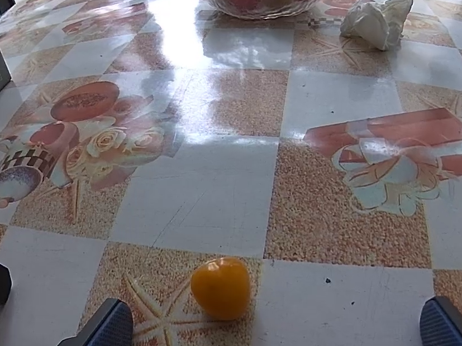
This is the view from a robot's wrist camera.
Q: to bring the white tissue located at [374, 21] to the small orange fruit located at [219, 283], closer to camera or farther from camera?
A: closer
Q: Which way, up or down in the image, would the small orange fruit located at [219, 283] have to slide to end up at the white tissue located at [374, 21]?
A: up
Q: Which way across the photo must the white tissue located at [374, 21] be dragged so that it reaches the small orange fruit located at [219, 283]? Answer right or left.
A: left
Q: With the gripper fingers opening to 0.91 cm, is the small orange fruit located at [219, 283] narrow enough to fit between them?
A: no
